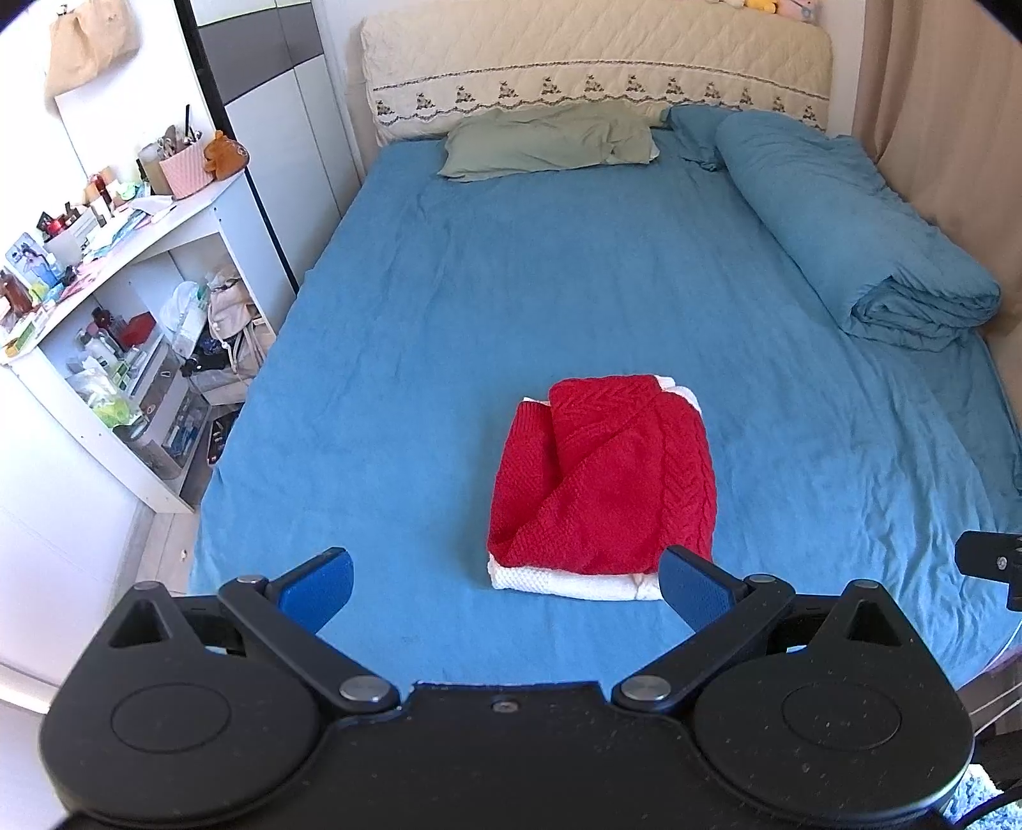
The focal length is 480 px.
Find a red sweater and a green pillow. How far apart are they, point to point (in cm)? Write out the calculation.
Red sweater: at (604, 476), depth ~ 55.6 cm
Green pillow: at (550, 142), depth ~ 122.0 cm
Offset in the image plane ~ 94.6 cm
Depth offset = 122.0 - 55.6 = 66.4 cm
Straight-line distance = sqrt(offset in the image plane**2 + depth offset**2) = sqrt(94.6**2 + 66.4**2) = 115.6 cm
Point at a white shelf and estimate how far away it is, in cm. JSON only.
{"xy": [147, 307], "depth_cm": 105.2}
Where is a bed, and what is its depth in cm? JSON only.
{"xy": [575, 269], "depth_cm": 93.5}
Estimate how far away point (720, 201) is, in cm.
107.7
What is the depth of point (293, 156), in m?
1.25
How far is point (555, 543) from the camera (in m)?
0.52
